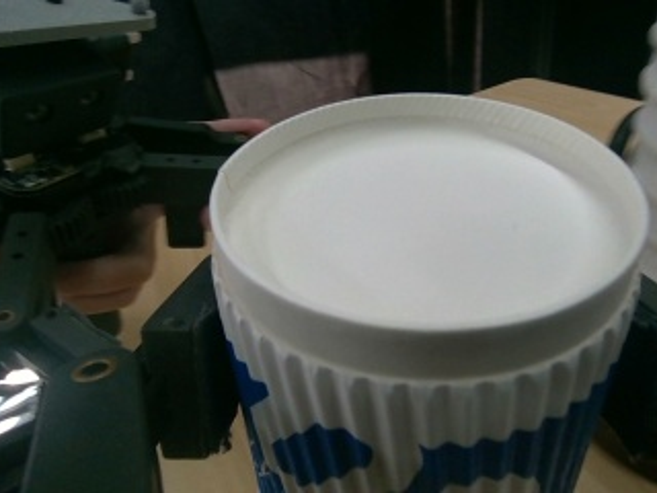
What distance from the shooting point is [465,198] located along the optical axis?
65 millimetres

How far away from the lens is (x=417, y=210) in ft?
0.210

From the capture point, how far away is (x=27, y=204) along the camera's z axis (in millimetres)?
159

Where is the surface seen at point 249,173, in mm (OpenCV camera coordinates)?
(-12, -12, 72)

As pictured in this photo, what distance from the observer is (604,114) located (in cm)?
46.2

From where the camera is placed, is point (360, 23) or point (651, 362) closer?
point (651, 362)

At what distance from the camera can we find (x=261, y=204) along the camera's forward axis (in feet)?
0.225

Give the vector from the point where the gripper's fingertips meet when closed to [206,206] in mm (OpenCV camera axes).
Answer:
(-70, -23, 84)

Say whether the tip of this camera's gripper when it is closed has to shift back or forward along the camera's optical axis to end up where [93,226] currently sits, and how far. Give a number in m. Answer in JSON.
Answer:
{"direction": "forward", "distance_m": 0.064}

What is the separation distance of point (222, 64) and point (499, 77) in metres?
0.992

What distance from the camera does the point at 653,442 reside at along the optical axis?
66mm

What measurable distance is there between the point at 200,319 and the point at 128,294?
0.534 ft

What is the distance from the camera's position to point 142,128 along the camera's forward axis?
0.197 meters

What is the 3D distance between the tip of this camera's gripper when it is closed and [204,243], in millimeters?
126

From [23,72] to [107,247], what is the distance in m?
0.078

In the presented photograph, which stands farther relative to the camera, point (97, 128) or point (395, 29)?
point (395, 29)

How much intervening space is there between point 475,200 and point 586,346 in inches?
0.98

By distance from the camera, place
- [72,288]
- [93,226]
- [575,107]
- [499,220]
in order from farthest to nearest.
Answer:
[575,107], [72,288], [93,226], [499,220]

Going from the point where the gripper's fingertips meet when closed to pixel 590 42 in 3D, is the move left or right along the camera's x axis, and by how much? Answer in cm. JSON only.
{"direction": "right", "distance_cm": 79.5}

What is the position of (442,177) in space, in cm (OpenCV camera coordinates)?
(1.8, -1.1, 6.8)

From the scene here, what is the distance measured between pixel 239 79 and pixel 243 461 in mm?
1121

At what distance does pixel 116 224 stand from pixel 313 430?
6.88 inches

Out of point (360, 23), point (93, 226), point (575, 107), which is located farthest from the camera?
point (360, 23)

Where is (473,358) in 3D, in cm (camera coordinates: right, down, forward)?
(1.6, 1.2, 4.7)

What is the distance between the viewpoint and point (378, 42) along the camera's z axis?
128.5cm

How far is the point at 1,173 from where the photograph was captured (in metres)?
0.159

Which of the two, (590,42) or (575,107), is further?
(590,42)
